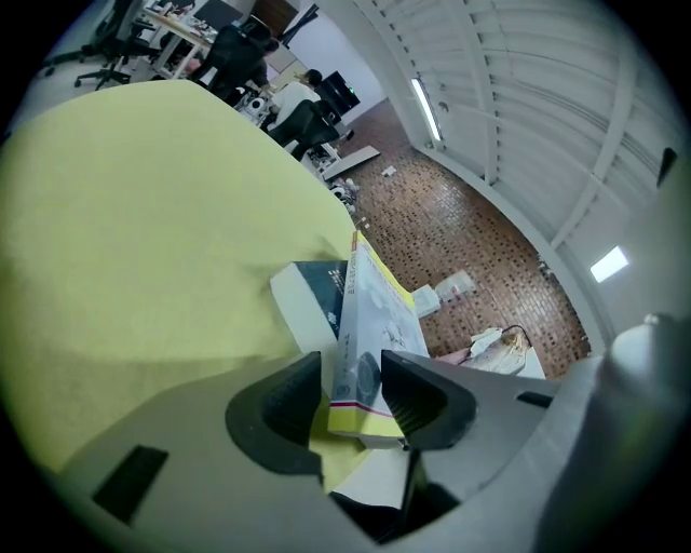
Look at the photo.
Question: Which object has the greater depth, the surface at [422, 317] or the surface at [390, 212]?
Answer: surface at [390, 212]

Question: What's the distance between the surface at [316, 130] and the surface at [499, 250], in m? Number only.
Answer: 2.77

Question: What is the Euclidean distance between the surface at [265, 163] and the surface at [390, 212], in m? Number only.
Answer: 3.31

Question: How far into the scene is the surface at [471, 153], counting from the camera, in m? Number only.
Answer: 2.29

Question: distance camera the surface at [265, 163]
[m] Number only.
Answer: 0.23

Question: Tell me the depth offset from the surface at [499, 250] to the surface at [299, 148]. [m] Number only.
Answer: -0.45

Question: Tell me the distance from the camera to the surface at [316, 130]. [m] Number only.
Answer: 1.25

